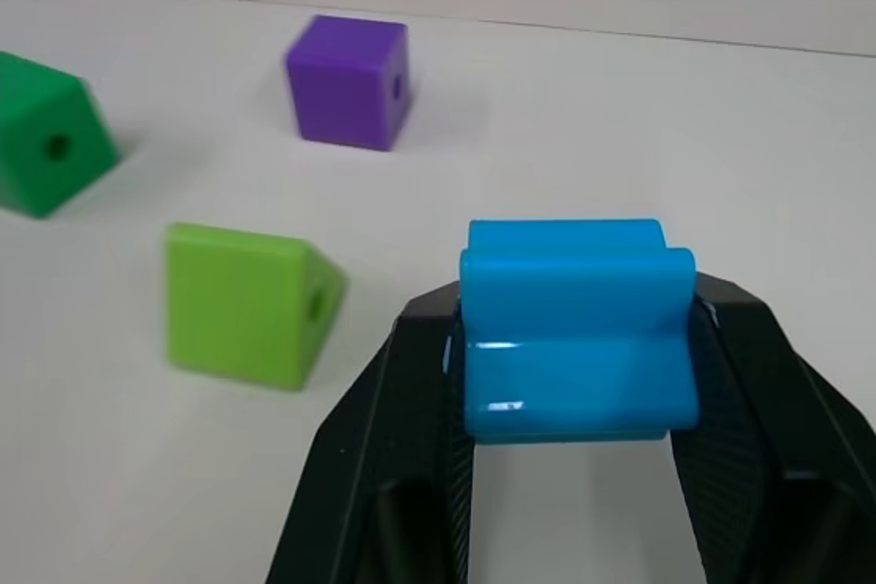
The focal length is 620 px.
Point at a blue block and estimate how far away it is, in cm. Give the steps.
Location: (580, 322)
Edge pixels: (577, 219), (581, 439)
Size in the image = sqrt((581 - 577)**2 + (439 - 219)**2) = 220 px
Actual size ~ 2.9 cm
Distance from the camera = focal length * actual size / size in the image = 620 * 2.9 / 220 = 8.2 cm
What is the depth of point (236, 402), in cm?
12.6
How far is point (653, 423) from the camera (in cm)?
7.8
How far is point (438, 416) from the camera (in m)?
0.07
